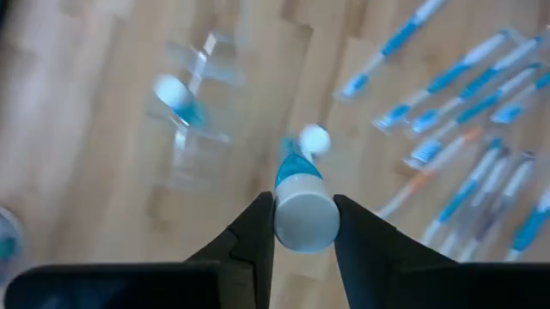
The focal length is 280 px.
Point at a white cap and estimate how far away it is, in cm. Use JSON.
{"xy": [306, 209], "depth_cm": 8.9}
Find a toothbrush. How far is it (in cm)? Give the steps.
Position in the image: (482, 51)
Edges: (378, 128), (509, 33)
Apparent size = sqrt((509 - 378)^2 + (128 - 33)^2) = 162 px
Physical size ≈ 17.6 cm
Distance from the camera = focal length * physical size / apparent size = 280 * 17.6 / 162 = 30.4 cm
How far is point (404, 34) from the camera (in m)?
0.30
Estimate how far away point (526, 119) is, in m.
0.29
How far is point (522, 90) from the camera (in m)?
0.29
